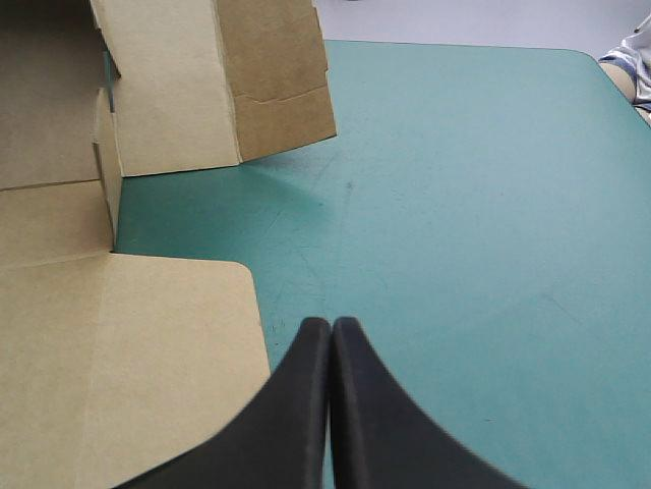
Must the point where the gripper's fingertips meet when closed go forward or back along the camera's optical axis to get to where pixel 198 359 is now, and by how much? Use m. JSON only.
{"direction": "forward", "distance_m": 0.179}

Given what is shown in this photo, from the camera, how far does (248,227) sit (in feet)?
1.330

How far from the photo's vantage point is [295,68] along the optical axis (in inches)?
16.53

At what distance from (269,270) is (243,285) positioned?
27 millimetres

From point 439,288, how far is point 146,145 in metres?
0.273

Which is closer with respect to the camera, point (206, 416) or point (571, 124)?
point (206, 416)

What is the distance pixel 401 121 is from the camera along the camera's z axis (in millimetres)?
544

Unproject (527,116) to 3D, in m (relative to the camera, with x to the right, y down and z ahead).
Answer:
(0.224, -0.115, 0.558)

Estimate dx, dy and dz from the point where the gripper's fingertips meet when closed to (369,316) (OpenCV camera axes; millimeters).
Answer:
(29, 31, 212)

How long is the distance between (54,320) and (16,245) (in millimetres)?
80

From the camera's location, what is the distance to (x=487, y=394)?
0.957 feet

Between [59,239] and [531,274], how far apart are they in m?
0.343

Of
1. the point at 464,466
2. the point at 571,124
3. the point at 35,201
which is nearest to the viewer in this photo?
the point at 464,466

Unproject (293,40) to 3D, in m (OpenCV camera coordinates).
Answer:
(-0.025, -0.148, 0.413)

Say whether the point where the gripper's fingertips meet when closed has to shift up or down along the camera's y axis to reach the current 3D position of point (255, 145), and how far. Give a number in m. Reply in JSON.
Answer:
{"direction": "up", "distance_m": 0.099}

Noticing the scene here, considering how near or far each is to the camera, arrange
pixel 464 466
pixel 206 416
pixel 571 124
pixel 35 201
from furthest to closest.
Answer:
1. pixel 571 124
2. pixel 35 201
3. pixel 206 416
4. pixel 464 466

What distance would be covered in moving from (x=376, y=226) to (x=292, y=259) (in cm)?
7.8

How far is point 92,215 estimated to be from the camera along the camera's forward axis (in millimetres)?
384

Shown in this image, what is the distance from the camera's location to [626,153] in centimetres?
50.3

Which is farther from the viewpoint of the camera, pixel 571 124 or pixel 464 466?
pixel 571 124

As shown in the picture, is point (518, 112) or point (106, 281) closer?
point (106, 281)

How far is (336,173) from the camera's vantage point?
46.7 cm

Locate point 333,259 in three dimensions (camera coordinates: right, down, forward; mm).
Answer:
(7, 29, 377)

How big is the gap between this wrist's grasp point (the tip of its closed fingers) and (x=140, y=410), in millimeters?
196

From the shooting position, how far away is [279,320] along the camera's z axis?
0.329m

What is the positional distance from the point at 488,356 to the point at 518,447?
0.188 ft

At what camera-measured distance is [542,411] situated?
285mm
